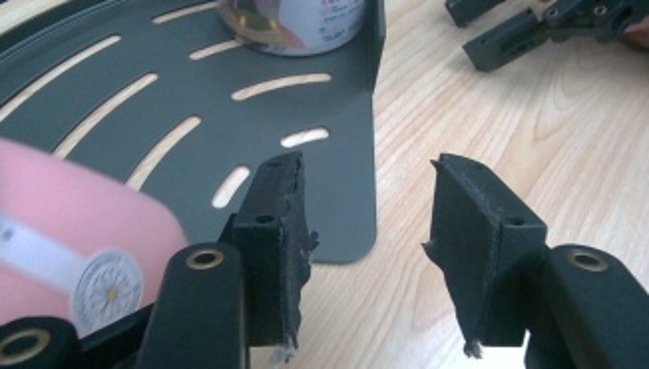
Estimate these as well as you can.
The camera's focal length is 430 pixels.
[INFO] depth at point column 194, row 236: 18.4 centimetres
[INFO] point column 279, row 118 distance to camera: 22.3 centimetres
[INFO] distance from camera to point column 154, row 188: 19.5 centimetres
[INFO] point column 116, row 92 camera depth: 22.5 centimetres
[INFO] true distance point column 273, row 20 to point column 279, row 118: 5.3 centimetres
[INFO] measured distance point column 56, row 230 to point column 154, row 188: 12.0 centimetres
